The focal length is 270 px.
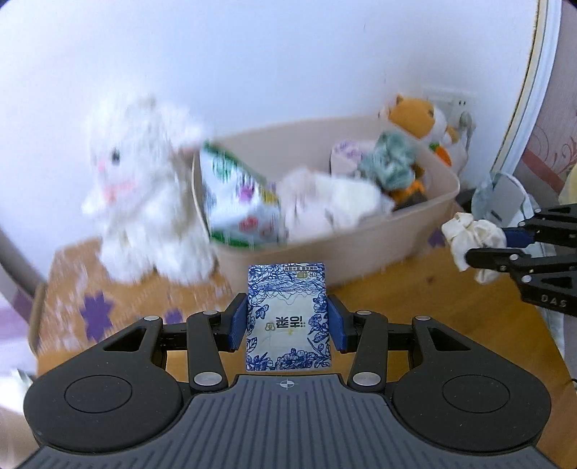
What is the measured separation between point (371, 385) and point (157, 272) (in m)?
0.341

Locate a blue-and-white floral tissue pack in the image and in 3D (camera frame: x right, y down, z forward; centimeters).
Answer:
(287, 318), at (0.0, 3.8, 12.5)

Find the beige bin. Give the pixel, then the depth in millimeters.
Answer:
(360, 245), 261 millimeters

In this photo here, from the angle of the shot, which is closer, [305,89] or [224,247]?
[224,247]

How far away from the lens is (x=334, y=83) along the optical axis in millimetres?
342

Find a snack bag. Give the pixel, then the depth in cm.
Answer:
(238, 202), 22.9 cm

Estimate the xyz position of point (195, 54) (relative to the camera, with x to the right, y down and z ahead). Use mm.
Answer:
(-121, -242, 279)

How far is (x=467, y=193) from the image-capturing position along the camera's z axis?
1.719 ft

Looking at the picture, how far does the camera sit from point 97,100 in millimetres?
260

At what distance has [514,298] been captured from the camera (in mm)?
299

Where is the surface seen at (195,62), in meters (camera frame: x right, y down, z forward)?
(-0.123, -0.233, 0.287)

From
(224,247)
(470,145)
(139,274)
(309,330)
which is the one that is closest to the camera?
(309,330)

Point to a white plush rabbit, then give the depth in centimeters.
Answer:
[140, 202], 23.8 centimeters

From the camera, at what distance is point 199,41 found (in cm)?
26.6

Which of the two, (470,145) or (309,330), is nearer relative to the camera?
(309,330)

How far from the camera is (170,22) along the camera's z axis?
22.9 centimetres

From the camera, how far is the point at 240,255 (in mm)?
210

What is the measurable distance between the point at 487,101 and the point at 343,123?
12.59 inches

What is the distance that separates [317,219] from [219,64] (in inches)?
9.83

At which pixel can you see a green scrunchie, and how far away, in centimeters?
[389, 162], 30.7 centimeters

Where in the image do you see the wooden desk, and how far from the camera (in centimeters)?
(432, 289), 32.9 centimeters

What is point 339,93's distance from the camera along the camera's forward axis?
354mm

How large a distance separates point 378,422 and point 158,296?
0.330 meters
